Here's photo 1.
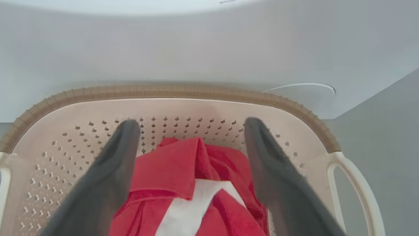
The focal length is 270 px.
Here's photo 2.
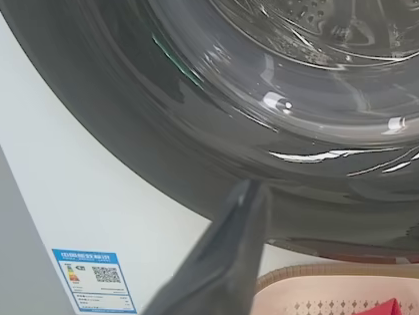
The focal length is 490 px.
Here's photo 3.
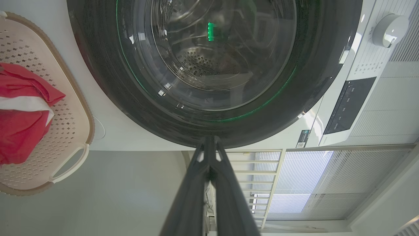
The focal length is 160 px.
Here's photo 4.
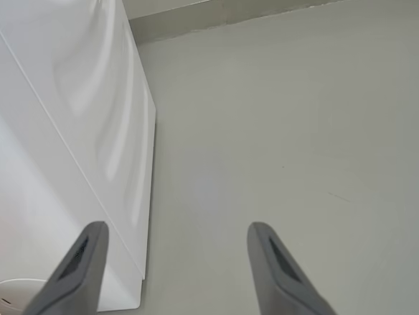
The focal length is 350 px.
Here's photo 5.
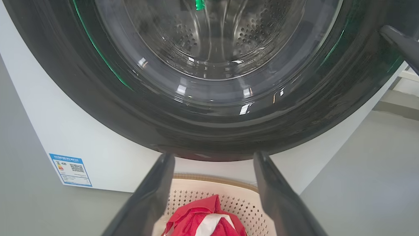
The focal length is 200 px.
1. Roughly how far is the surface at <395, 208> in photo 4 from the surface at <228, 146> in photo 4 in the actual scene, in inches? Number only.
11.6
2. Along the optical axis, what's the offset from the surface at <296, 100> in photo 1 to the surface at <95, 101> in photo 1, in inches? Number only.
-3.1
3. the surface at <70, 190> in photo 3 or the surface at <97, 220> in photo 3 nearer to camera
surface at <70, 190> in photo 3
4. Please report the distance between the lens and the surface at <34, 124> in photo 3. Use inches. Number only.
11.4
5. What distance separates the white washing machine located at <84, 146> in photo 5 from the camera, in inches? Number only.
15.8
